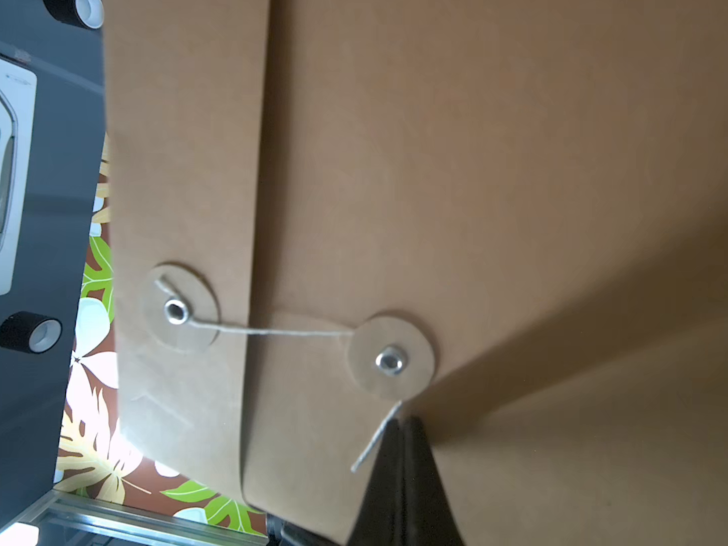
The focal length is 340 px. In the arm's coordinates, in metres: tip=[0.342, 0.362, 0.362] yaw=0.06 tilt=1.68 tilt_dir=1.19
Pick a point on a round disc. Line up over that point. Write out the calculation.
Round disc: pixel (384, 331)
Spot straight below the gripper: (403, 437)
Gap right in the picture ≈ 0.029 m, after correcting for the viewing angle (in raw pixels, the point is left of the landing spot)
Gap up in the picture ≈ -0.009 m, after correcting for the viewing angle (in raw pixels, the point is above the landing spot)
Picture right, in the arm's axes = (cos(yaw), sin(yaw)) = (cos(0.06), sin(0.06)) = (0.998, 0.060)
Picture up, in the arm's axes = (-sin(yaw), cos(yaw)) = (-0.060, 0.998)
Move = gap right × picture right + gap up × picture up = 0.029 × (0.998, 0.060) + (-0.009) × (-0.060, 0.998) = (0.029, -0.007) m
New position = tip + move = (0.342, 0.362) + (0.029, -0.007) = (0.371, 0.355) m
Length of the move = √(0.029² + (-0.007)²) = 0.030 m
Already lined up (within 0.02 m)? 0.030 ≥ 0.02, so no
